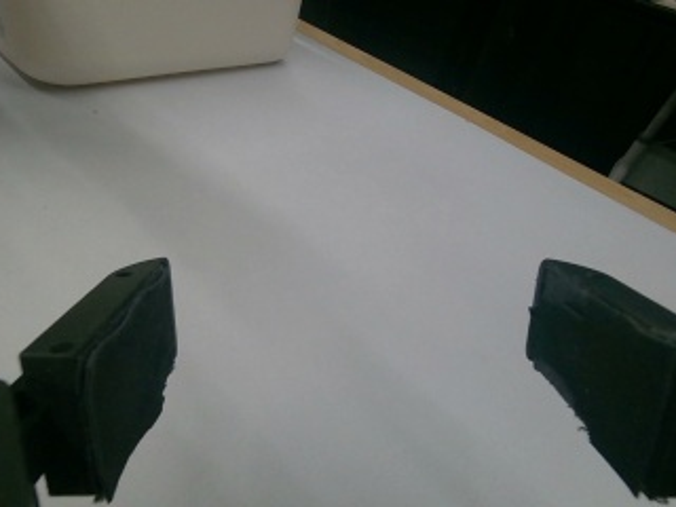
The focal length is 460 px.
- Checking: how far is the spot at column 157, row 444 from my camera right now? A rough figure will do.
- About 15cm
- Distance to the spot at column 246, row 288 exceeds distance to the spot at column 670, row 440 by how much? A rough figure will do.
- About 14cm
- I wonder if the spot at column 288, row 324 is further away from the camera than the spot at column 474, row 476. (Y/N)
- Y
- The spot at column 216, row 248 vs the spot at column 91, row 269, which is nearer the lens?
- The spot at column 91, row 269
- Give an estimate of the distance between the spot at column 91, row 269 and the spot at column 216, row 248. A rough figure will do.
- About 6cm
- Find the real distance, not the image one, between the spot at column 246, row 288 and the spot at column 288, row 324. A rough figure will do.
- About 3cm
